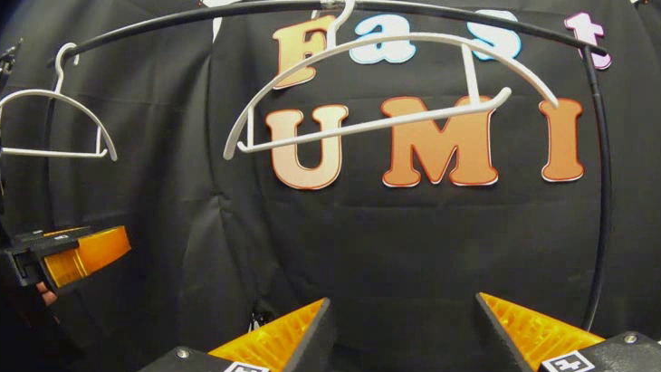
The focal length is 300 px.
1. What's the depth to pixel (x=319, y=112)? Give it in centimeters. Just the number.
106.9
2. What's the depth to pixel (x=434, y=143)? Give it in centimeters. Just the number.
90.5
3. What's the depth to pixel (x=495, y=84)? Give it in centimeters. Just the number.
80.5
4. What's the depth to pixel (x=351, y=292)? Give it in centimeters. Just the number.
98.3
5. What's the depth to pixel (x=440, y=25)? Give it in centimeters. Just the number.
87.1
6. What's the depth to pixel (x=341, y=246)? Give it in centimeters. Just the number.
101.1
